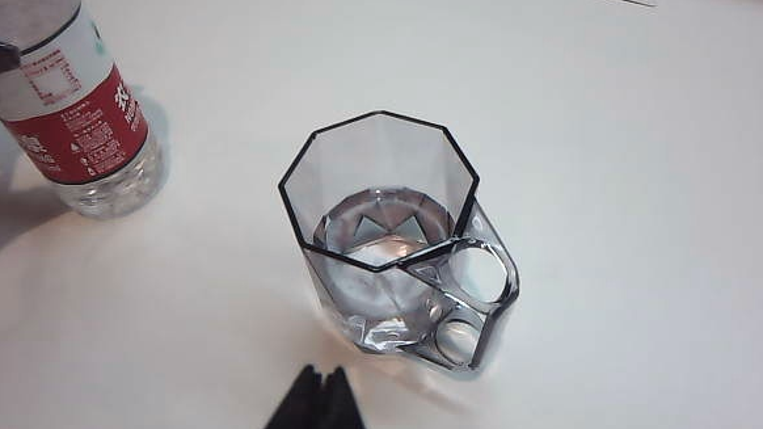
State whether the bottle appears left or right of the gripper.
left
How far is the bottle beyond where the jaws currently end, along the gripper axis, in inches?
7.8 inches
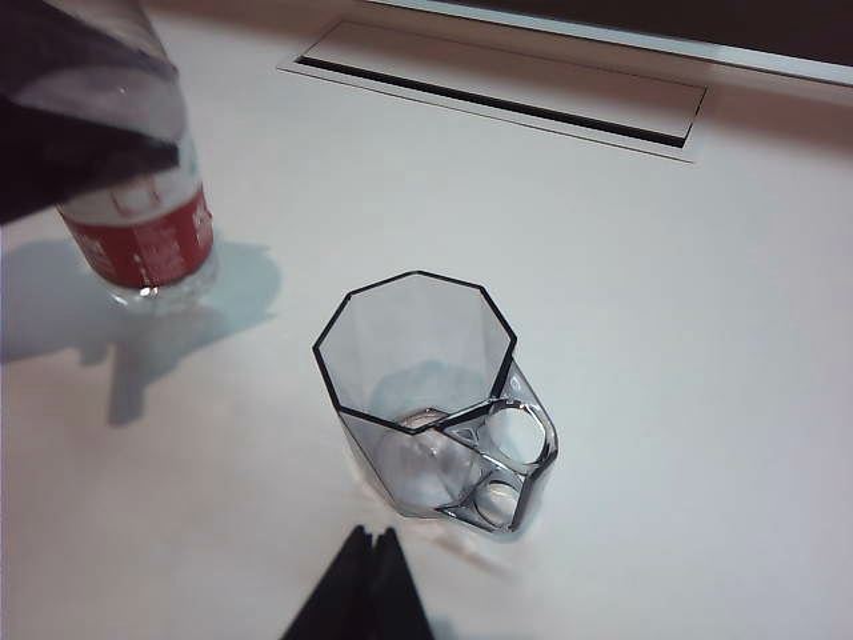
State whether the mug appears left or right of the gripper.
right
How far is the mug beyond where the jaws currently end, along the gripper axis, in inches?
4.1 inches
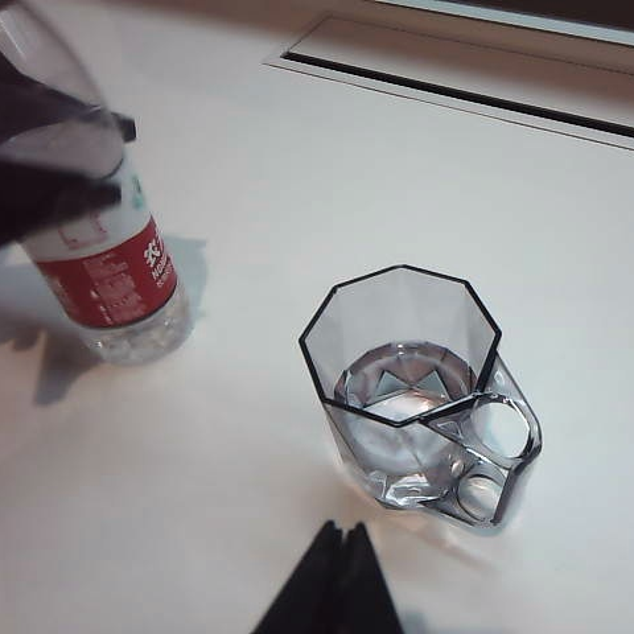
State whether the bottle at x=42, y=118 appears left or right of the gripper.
left
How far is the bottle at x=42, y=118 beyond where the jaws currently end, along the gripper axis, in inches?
7.9 inches
